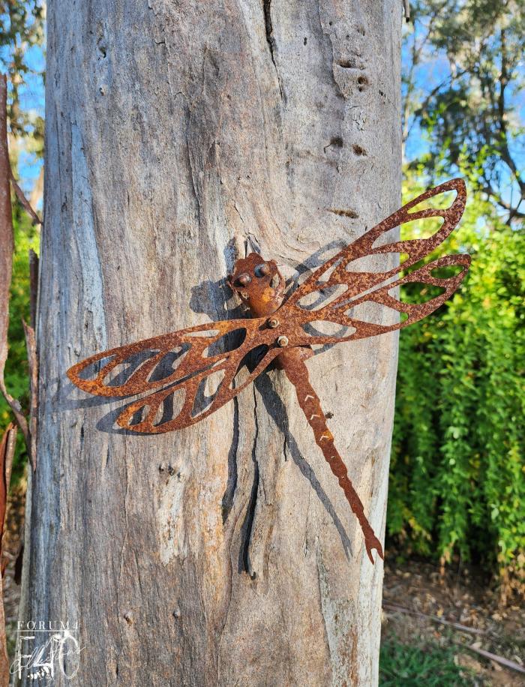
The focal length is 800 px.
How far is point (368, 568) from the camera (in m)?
0.905
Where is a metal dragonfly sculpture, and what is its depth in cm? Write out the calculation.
Location: (280, 332)
Opposite edges: (118, 416), (469, 257)
Span in the image = √((469 − 118)² + (416 − 257)²) = 385 px
True span ≈ 40.0 cm
Distance = focal length × true span ÷ span in the image = 800 × 40.0 ÷ 385 = 83.1 cm
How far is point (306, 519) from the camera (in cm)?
85.5
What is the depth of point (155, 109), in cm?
84.6
